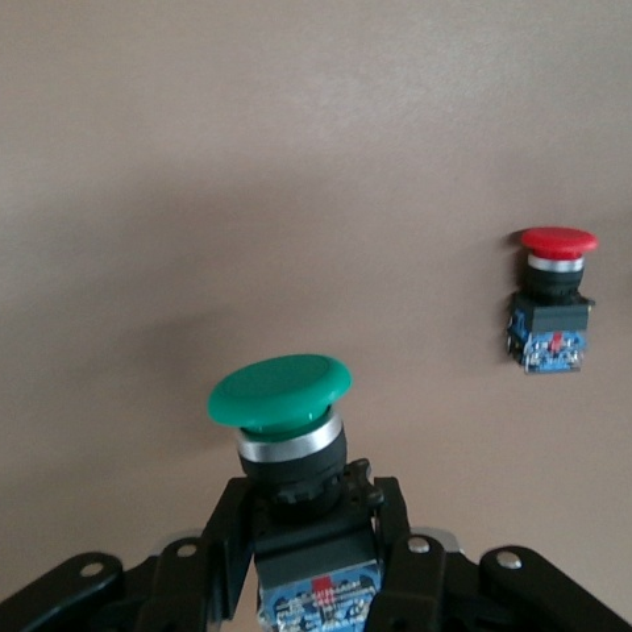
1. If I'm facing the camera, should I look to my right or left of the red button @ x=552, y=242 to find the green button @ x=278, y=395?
right
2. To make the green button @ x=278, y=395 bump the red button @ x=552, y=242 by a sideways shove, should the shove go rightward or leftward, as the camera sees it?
rightward
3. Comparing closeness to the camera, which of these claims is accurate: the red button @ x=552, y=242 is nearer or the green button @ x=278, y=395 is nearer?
the green button is nearer
